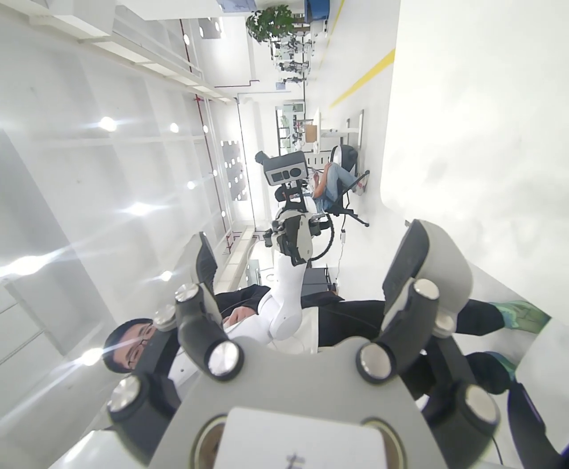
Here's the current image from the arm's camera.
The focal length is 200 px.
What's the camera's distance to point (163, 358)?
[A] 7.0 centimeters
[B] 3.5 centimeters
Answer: A
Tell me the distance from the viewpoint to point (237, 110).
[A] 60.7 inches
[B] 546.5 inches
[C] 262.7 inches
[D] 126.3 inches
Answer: C
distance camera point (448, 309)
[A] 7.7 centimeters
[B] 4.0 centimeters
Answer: A
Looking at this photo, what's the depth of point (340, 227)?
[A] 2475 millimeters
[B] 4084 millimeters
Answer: B
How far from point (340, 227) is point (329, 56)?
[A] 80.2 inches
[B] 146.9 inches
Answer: B
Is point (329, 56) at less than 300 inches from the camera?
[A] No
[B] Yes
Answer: B
